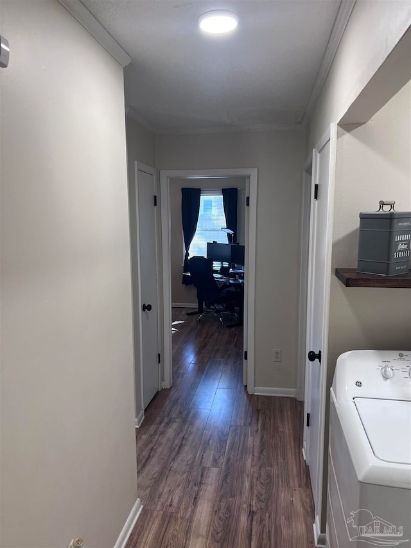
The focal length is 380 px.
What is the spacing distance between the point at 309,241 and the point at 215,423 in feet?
5.34

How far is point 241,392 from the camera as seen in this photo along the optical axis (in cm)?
356

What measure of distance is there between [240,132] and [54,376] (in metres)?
2.68

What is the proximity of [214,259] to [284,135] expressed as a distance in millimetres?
3132

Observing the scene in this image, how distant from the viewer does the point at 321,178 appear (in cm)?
212

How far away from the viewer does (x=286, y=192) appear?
3270mm

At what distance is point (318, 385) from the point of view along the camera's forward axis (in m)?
2.04

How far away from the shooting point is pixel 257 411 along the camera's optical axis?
322 cm

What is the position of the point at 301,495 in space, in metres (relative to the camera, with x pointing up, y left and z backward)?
(-1.32, -0.57, -2.25)

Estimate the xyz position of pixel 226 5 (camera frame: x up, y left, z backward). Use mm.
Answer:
(973, -76, -1365)

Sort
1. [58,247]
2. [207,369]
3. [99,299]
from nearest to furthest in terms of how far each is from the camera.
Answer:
[58,247]
[99,299]
[207,369]

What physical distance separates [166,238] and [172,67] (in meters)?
1.72

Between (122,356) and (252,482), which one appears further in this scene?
(252,482)

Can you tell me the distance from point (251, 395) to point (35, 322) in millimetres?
2731

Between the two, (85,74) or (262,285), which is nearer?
(85,74)

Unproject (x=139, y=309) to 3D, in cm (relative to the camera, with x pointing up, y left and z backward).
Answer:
(-28, 52, -295)

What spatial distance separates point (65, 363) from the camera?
1.33 m

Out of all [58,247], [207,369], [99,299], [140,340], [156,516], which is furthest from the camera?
[207,369]

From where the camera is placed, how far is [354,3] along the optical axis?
1.27 m

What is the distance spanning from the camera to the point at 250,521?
6.73ft

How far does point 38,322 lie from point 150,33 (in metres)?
1.27

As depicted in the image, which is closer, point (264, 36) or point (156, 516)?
point (264, 36)

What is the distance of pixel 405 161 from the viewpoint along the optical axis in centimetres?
158
